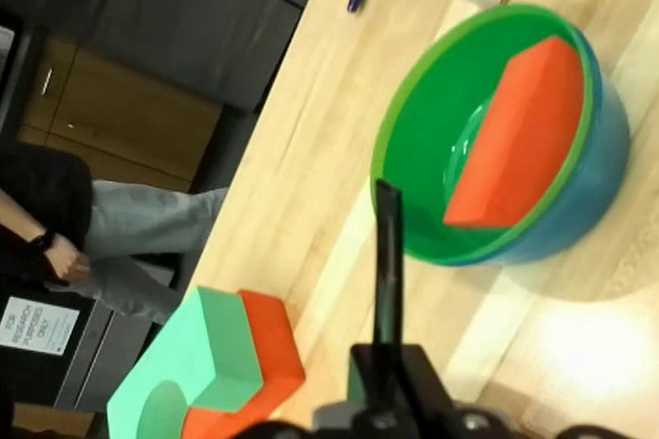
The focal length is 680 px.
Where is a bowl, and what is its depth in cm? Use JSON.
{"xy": [429, 160], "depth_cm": 36.7}
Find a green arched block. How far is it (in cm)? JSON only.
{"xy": [232, 354], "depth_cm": 43.1}
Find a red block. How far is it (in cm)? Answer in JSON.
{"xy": [275, 350], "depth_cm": 45.8}
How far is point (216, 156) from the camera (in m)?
2.761
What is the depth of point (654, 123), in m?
0.297
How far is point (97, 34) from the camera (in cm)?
221.7
